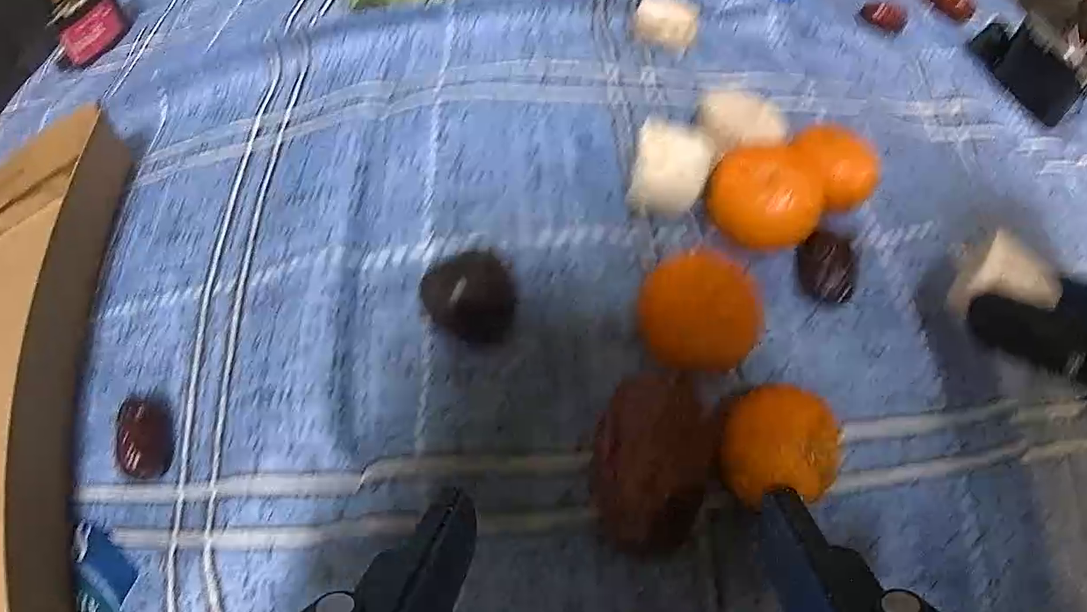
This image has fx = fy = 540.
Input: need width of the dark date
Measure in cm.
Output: 2.9 centimetres.
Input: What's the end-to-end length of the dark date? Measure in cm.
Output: 4.4 centimetres.
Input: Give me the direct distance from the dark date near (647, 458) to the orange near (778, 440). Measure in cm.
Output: 3.1 centimetres.
